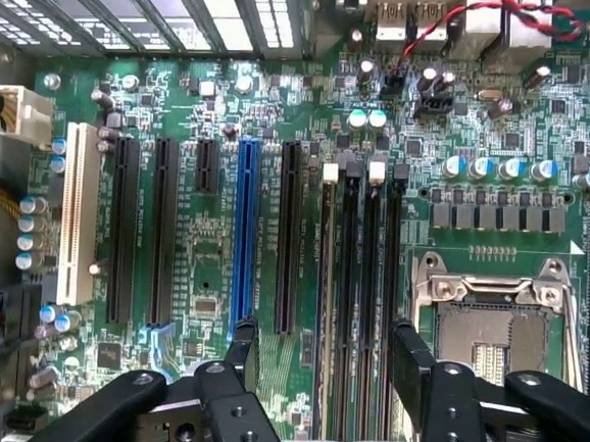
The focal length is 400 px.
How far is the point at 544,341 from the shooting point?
183 millimetres

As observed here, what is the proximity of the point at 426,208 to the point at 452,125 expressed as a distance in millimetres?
42

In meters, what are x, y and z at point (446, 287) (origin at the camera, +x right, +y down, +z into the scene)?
(0.069, 0.030, 0.184)

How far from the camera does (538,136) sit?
0.188m

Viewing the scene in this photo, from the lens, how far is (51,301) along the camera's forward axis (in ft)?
0.640

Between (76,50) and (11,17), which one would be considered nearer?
(11,17)

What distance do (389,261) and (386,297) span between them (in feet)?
0.055

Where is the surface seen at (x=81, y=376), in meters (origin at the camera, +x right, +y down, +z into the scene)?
(-0.107, 0.077, 0.198)

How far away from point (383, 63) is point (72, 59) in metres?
0.157

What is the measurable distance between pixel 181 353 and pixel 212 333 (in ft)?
0.062

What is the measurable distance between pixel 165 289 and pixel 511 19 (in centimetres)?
19.1

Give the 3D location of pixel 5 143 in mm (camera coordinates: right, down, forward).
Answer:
(-142, -38, 193)

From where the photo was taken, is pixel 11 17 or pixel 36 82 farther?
pixel 36 82

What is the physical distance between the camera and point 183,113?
199mm

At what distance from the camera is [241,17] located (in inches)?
6.29

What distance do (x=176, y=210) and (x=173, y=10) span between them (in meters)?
0.088

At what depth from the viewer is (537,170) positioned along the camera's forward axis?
0.181 m

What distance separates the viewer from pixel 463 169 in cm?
18.9

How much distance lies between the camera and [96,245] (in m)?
0.198

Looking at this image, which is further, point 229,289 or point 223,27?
point 229,289

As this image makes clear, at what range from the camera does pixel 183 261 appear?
0.645 feet
